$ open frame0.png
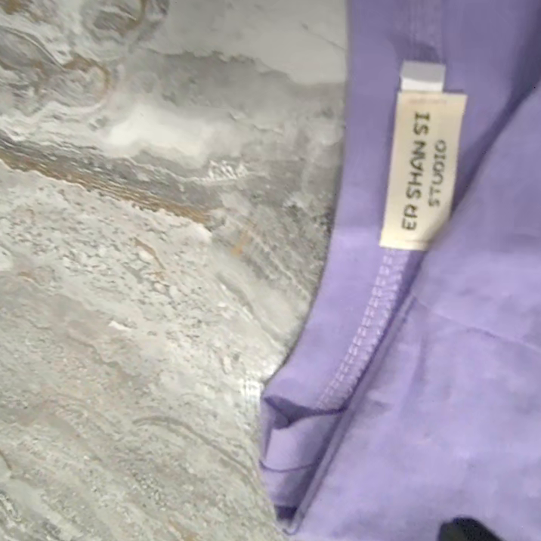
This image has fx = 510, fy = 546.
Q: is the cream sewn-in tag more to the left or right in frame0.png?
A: right
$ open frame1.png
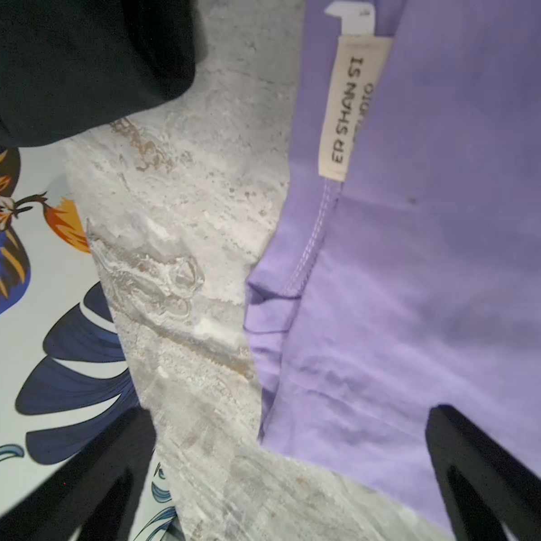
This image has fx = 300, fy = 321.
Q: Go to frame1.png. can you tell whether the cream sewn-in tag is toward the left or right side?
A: right
